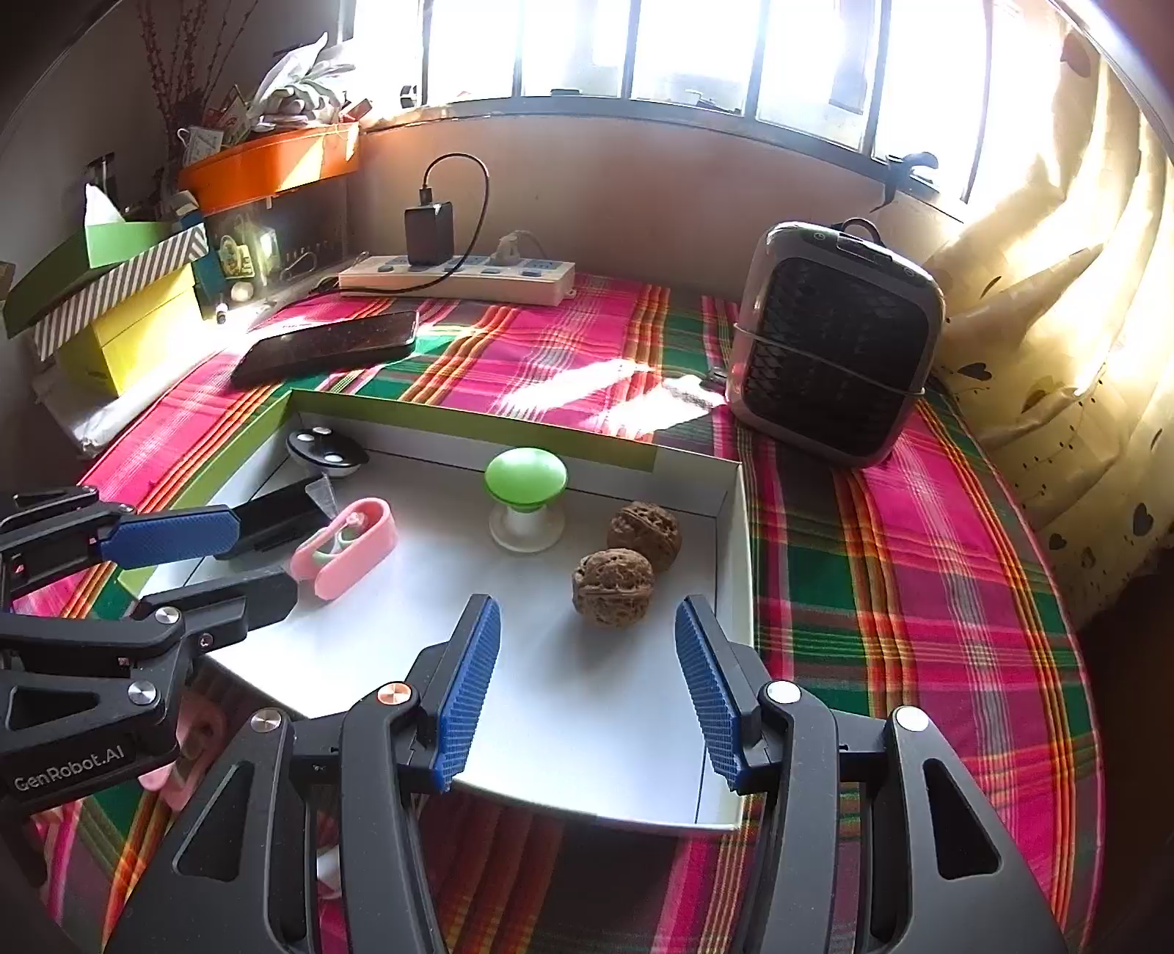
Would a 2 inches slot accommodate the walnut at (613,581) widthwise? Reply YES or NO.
YES

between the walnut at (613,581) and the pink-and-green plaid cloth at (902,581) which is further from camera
the pink-and-green plaid cloth

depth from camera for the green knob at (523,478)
approx. 7.0 inches

